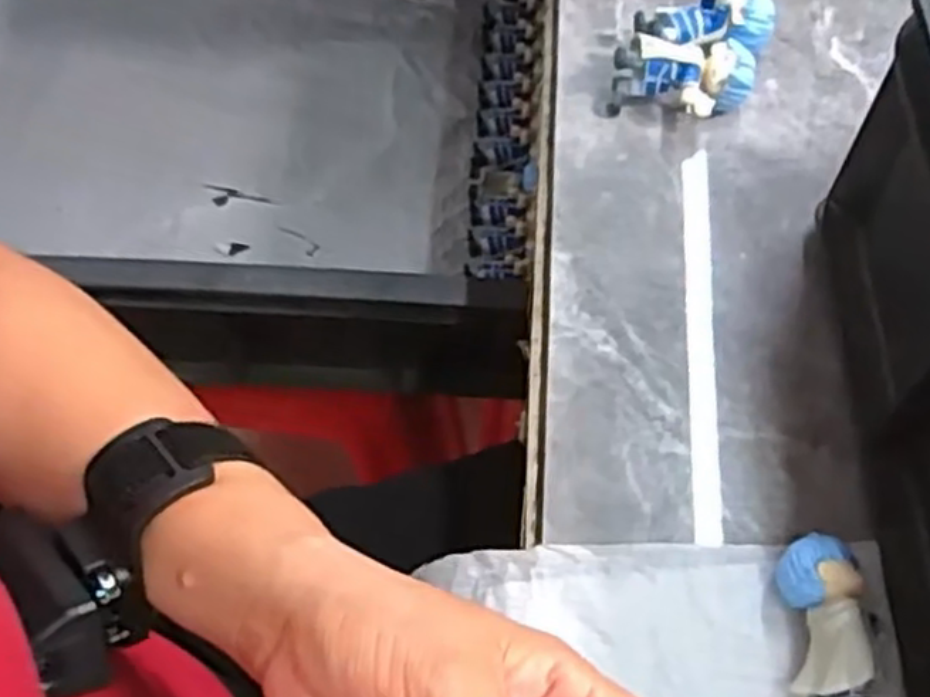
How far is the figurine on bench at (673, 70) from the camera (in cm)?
40.6
